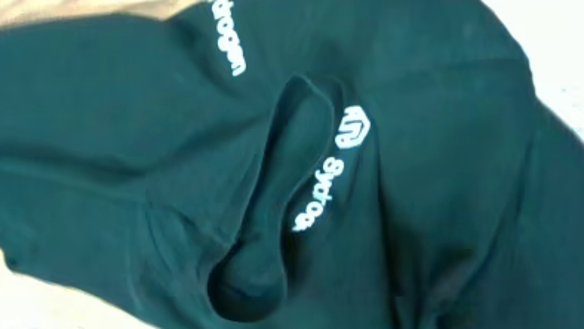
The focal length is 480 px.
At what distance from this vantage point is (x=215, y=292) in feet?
0.878

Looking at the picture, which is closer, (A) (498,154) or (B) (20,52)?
(A) (498,154)

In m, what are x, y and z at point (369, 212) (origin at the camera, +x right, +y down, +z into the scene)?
(0.037, 0.024, 0.242)

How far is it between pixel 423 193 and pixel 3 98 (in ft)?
0.923

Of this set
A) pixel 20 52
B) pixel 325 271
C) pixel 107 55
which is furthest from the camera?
pixel 20 52

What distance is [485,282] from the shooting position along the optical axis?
0.750ft

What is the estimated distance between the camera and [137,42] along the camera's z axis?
0.285m

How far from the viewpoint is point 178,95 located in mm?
276

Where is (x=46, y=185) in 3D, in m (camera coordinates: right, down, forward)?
(-0.163, 0.014, 0.301)

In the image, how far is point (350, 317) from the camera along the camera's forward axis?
0.796 ft

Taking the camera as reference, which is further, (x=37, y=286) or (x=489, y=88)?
(x=37, y=286)

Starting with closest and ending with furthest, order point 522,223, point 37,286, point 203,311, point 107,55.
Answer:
point 522,223 → point 203,311 → point 107,55 → point 37,286

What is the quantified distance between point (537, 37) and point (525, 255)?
0.337 feet

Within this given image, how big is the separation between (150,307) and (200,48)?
0.161m

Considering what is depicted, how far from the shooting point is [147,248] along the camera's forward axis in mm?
283

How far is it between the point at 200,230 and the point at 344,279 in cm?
8.5

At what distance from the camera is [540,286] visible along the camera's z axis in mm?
227

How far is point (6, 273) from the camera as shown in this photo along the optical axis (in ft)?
1.163

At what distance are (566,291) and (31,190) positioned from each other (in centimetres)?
31.0

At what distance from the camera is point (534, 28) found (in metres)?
0.244

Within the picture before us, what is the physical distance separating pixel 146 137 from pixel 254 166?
7.5cm

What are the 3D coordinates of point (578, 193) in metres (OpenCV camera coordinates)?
(0.126, 0.013, 0.227)
